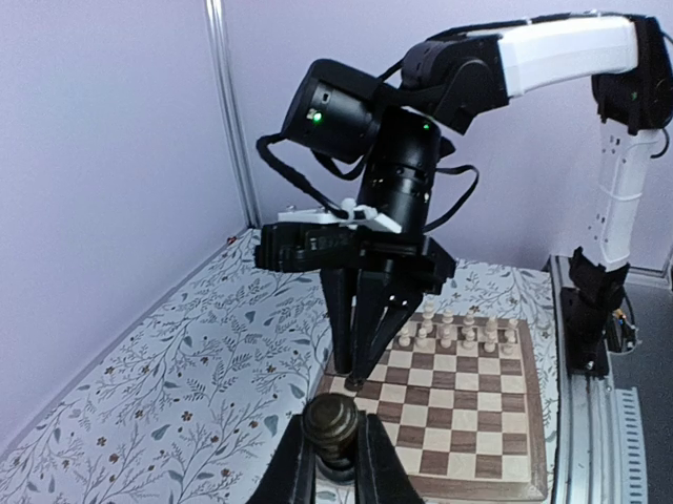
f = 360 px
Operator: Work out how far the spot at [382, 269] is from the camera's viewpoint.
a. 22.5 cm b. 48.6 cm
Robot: a
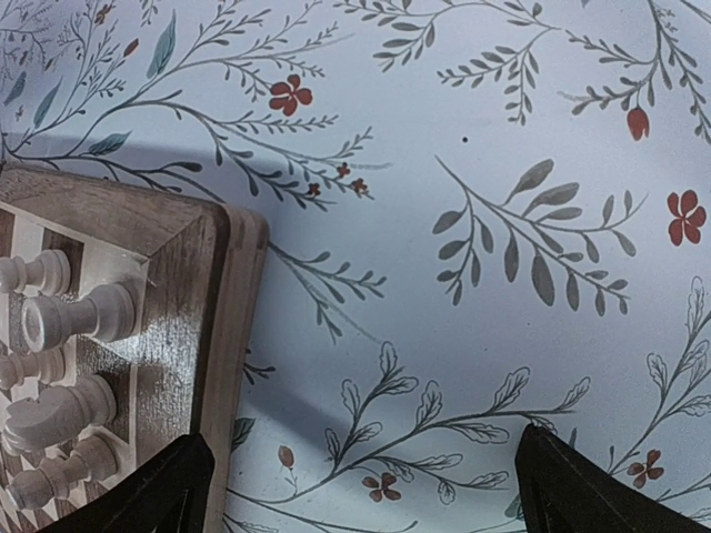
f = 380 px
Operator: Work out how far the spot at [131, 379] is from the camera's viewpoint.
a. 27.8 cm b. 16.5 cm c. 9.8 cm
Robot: c
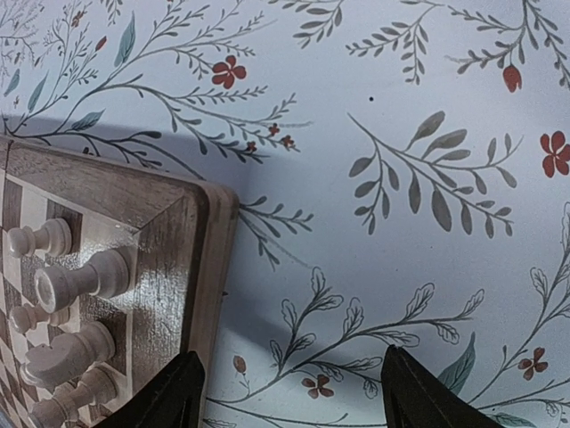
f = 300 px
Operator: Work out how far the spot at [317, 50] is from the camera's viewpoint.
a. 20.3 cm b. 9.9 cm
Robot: b
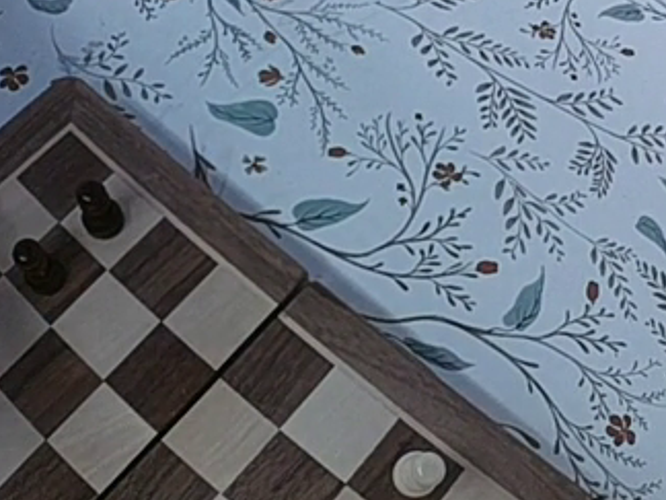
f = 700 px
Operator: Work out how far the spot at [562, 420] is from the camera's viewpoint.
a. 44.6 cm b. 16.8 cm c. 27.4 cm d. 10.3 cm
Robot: c
